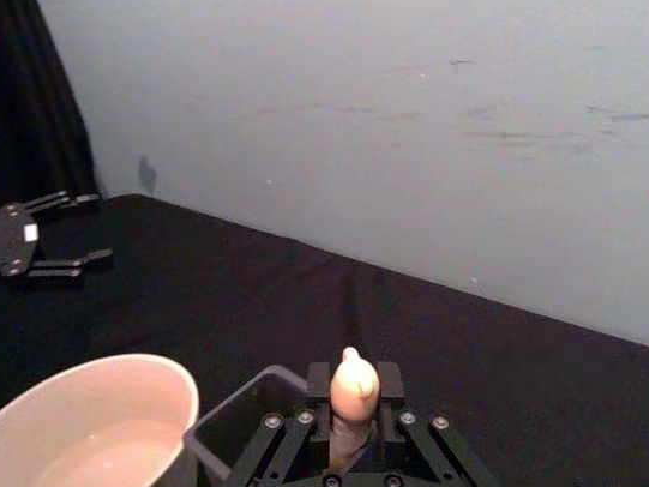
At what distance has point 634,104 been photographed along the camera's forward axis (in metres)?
0.318

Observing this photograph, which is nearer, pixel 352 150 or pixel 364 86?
pixel 364 86

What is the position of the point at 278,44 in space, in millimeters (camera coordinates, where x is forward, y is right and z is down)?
(512, -50, -219)

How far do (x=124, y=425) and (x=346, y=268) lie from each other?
28.4 cm

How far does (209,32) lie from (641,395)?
1.894 ft

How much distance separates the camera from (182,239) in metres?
0.678

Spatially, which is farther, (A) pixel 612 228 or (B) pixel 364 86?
(B) pixel 364 86

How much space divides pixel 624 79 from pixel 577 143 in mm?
54

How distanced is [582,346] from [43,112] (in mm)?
960

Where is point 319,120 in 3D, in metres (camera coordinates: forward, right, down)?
(0.520, -0.005, -0.136)

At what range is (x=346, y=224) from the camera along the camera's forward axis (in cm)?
56.0

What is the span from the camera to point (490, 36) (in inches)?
14.25

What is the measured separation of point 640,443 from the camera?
29.8cm

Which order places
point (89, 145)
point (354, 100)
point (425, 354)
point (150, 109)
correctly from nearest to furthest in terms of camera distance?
point (425, 354) < point (354, 100) < point (150, 109) < point (89, 145)

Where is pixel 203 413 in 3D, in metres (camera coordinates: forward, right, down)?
(0.363, -0.092, 0.129)

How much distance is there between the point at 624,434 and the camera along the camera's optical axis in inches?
12.00

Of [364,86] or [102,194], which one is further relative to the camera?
[102,194]

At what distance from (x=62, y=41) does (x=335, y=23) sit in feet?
2.148

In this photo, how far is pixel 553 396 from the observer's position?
1.118ft

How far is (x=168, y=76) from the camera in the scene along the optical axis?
2.224 ft

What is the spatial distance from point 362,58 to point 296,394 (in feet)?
1.141

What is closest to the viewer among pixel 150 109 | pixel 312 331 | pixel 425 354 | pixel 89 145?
pixel 425 354

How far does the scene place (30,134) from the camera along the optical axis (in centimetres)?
90.2
